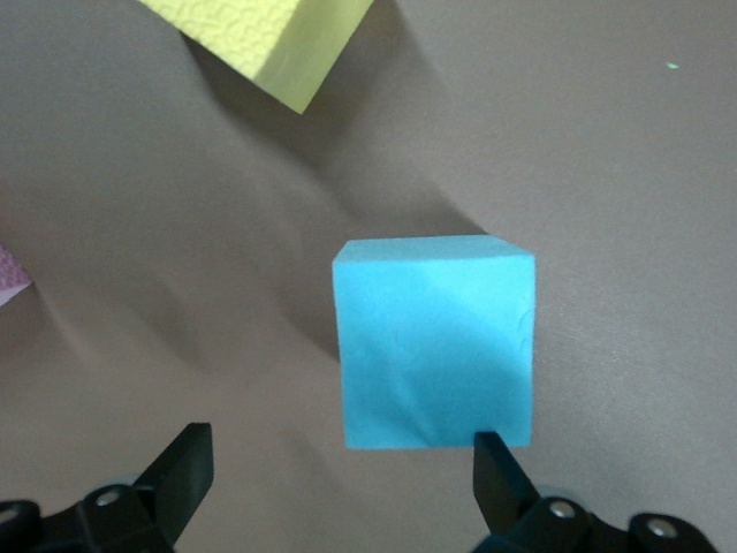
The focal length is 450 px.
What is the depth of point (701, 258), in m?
0.18
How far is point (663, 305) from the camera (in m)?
0.18
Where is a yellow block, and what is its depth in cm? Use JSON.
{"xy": [285, 43], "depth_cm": 11.8}
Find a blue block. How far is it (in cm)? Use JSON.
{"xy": [435, 311], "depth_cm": 12.3}
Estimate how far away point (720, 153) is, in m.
0.17
